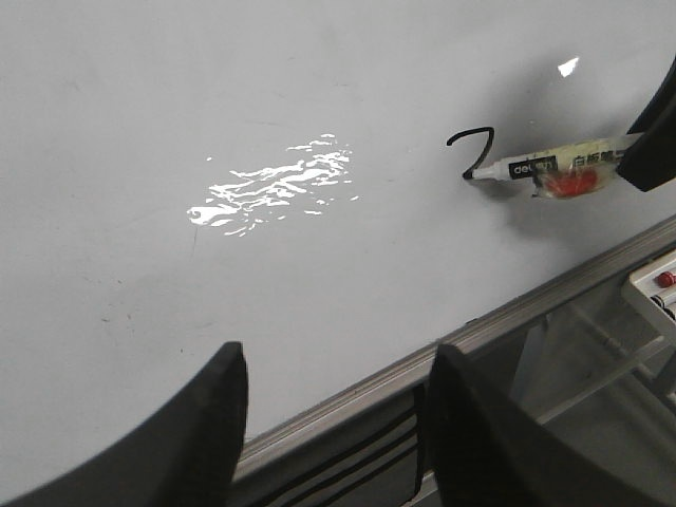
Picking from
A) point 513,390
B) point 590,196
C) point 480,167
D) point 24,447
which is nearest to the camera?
point 24,447

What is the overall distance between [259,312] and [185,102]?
0.125 m

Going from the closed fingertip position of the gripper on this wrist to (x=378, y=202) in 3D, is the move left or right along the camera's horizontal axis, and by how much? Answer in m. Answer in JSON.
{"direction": "right", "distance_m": 0.026}

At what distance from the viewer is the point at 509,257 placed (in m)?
0.362

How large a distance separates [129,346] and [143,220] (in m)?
0.070

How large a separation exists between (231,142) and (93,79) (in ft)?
0.246

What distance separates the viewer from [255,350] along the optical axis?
0.310 metres

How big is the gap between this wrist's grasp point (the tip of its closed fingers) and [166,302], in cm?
20.0

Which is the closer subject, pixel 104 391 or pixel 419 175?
pixel 104 391

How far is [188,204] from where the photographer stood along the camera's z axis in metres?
0.290

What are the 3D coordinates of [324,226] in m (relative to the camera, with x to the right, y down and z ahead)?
(-0.008, -0.003, 0.317)

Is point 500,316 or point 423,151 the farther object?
point 500,316

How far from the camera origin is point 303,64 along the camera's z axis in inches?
11.87

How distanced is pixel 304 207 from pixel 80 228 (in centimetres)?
12.1

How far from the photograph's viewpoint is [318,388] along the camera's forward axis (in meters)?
0.327

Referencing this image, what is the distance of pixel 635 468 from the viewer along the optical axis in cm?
106.2

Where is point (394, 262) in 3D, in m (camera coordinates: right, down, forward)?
(0.036, 0.019, 0.334)

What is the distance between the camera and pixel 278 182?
30.5cm

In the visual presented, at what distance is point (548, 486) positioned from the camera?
0.214ft

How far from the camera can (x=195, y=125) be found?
28.7cm

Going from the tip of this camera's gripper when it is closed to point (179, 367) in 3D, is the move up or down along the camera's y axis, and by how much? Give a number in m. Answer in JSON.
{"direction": "down", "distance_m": 0.043}

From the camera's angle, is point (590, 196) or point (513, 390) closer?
point (590, 196)

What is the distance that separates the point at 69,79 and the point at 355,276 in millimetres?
190

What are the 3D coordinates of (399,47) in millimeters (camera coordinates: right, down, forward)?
(37, -113, 319)

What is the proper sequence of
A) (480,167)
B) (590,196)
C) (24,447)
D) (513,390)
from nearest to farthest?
(24,447) < (480,167) < (590,196) < (513,390)

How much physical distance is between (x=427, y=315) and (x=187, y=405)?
27.7cm

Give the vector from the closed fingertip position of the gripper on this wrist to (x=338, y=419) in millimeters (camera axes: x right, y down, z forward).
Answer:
(0, 85, 213)
